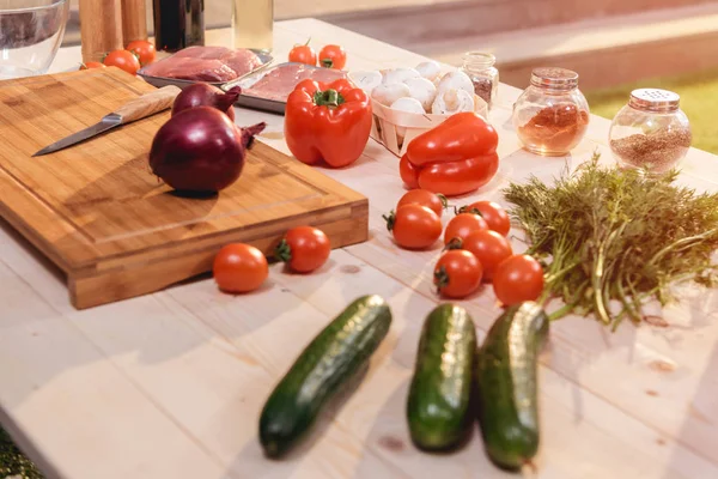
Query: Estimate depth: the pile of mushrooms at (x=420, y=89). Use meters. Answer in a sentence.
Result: From where the picture was taken, the pile of mushrooms at (x=420, y=89) is about 1.64 m away.
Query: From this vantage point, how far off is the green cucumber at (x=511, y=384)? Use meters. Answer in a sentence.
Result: Along the camera's viewing axis, the green cucumber at (x=511, y=384) is 1.14 m out.
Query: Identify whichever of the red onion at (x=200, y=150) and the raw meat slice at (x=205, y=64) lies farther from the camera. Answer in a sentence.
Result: Depth comparison of the red onion at (x=200, y=150) and the raw meat slice at (x=205, y=64): the farther is the raw meat slice.
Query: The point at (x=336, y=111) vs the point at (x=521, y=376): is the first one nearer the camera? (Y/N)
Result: N
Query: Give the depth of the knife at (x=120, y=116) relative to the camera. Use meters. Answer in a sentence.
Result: The z-distance from the camera to the knife at (x=120, y=116) is 1.55 m.
